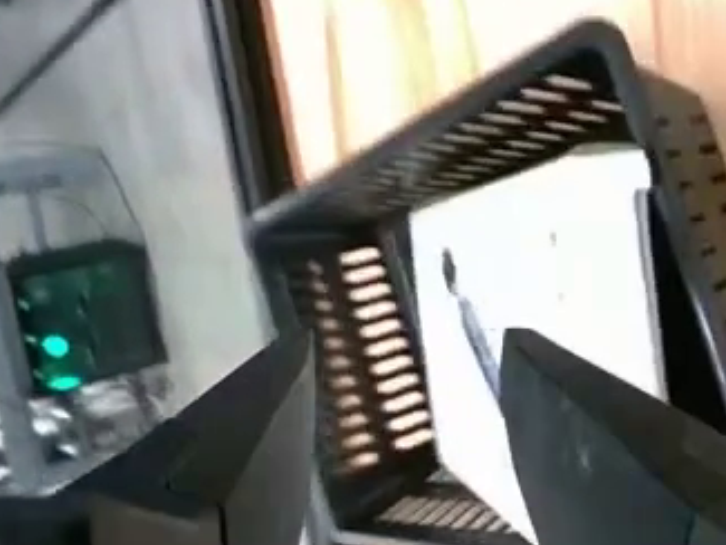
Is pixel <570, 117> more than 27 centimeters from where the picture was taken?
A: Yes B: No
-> B
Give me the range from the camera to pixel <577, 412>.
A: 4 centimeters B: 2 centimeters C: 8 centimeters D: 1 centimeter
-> C
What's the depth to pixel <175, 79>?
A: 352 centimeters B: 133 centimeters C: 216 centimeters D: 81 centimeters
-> C
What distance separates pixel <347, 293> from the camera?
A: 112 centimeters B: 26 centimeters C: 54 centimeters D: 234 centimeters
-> B
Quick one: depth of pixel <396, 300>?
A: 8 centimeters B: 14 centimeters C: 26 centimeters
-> C
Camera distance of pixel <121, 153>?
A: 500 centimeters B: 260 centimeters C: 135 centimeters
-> B
